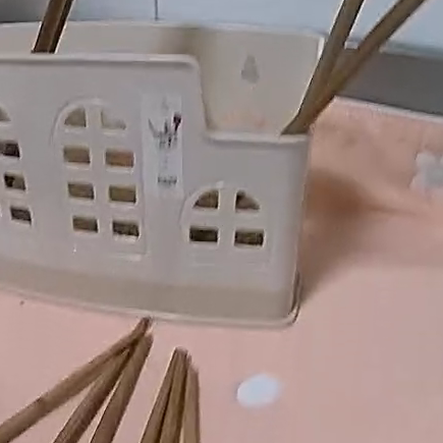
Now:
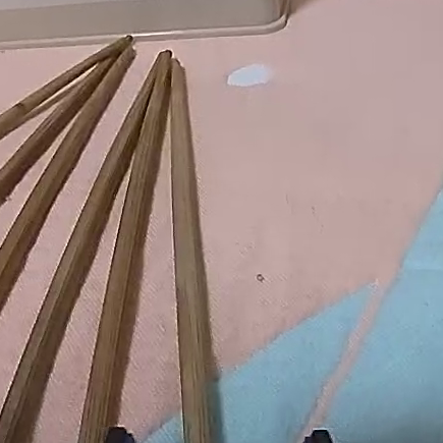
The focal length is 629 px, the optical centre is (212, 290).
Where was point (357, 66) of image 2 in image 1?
[359, 385]
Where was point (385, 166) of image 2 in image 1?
out of view
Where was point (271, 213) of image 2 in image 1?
out of view
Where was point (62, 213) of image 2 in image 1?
out of view
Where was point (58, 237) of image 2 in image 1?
out of view
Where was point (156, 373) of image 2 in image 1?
out of view
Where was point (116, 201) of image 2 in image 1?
out of view
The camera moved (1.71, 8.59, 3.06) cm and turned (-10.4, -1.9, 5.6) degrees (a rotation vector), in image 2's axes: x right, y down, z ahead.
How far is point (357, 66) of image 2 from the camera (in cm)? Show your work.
Match in image 1: (359, 385)
Lens distortion: too large to triangulate
Depth ≈ 26.7 cm
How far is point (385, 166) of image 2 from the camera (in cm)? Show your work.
Match in image 1: out of view, so can't triangulate
Depth ≈ 21.4 cm
